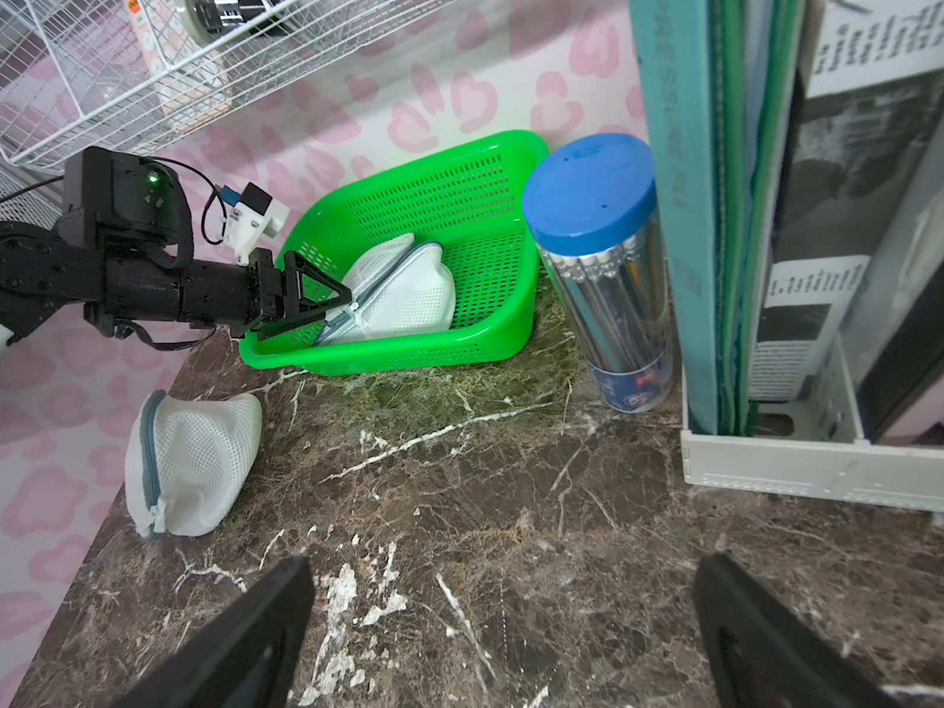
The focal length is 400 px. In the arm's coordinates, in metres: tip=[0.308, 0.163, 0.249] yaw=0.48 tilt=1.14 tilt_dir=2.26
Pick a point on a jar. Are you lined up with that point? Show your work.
Jar: at (604, 275)
Where the gripper would land, going straight down: (639, 637)
Offset right in the image ≈ 0.033 m (as if seen from straight overhead; perspective puts the point's pixel left of the landing spot)
Offset up in the image ≈ 0.139 m
Image right, in the arm's axes = (cos(yaw), sin(yaw)) = (cos(0.48), sin(0.48)) = (0.887, 0.462)
Image up, in the arm's axes = (-sin(yaw), cos(yaw)) = (-0.462, 0.887)
Move = offset right * image right + offset up * image up = 0.033 * (0.887, 0.462) + 0.139 * (-0.462, 0.887) = (-0.035, 0.139) m
New position = tip + move = (0.308, 0.163) + (-0.035, 0.139) = (0.273, 0.302) m
Length of the move = sqrt((-0.035)^2 + 0.139^2) = 0.143 m
Lined up (within 0.02 m)? 0.143 >= 0.02, so no
